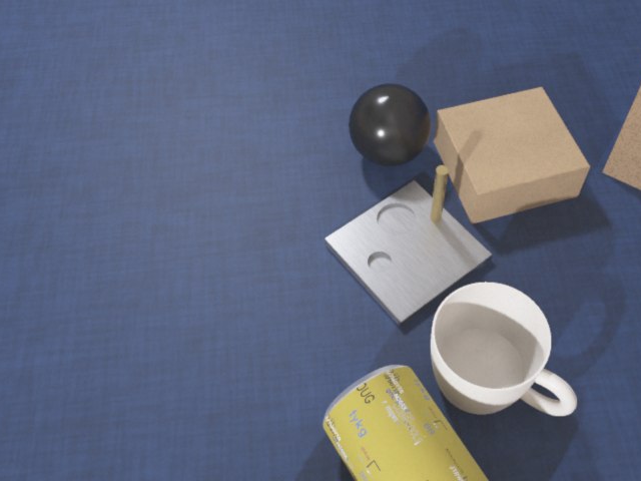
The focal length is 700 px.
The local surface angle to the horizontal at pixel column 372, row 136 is 63 degrees.
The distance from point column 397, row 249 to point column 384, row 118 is 10.0 cm.
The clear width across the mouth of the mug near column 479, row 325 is 7.2 cm.
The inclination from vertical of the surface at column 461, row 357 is 90 degrees.
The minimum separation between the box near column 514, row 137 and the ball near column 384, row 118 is 0.7 cm.
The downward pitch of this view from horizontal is 57 degrees.
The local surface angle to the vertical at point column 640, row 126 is 0 degrees.
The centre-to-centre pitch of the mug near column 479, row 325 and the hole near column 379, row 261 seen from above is 11.0 cm.
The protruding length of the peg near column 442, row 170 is 6.0 cm.
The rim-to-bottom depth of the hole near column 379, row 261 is 0.4 cm.
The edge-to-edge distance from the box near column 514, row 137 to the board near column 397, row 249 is 1.1 cm.
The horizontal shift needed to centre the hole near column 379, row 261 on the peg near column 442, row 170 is 6.0 cm.
